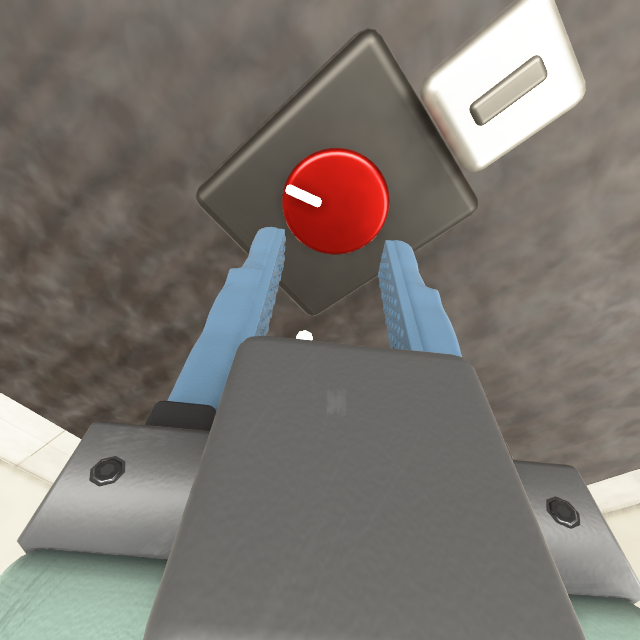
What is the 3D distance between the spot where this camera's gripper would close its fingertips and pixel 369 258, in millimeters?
100

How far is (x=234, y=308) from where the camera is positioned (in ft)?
0.360

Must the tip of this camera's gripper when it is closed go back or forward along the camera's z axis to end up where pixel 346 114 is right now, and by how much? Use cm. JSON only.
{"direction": "forward", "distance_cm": 4.6}

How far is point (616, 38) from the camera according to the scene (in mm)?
296

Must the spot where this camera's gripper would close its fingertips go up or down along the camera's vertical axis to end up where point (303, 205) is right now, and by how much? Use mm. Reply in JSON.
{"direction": "up", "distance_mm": 41}

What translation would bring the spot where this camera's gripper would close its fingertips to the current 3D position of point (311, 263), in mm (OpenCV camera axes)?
(-11, -10, 99)

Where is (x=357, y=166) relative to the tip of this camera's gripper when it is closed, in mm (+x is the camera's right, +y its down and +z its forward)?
(16, -59, 58)

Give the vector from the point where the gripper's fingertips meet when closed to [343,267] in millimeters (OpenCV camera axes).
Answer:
(10, -7, 100)

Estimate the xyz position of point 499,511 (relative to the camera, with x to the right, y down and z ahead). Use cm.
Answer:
(1.6, 1.7, 3.4)

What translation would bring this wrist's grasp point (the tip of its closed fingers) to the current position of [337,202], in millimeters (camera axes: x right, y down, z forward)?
(5, -42, 70)

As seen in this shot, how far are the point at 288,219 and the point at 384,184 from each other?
61 mm

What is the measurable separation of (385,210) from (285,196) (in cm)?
6.1

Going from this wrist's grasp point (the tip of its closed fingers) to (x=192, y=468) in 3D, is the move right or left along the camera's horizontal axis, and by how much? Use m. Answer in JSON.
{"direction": "left", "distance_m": 0.025}

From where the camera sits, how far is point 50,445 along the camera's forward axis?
74.52 inches

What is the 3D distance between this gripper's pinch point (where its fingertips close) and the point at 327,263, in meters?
0.099

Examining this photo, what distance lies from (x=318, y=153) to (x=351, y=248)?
0.061m

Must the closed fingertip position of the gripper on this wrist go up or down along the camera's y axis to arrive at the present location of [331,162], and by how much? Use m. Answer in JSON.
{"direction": "up", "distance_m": 0.061}

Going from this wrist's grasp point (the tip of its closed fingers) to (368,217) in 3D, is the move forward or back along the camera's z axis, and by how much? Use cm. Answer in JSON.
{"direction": "forward", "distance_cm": 7.5}

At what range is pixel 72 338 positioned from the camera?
49.1 cm

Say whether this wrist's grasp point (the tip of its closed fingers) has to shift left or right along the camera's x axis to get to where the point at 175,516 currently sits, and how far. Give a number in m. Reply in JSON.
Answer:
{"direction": "left", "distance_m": 0.025}
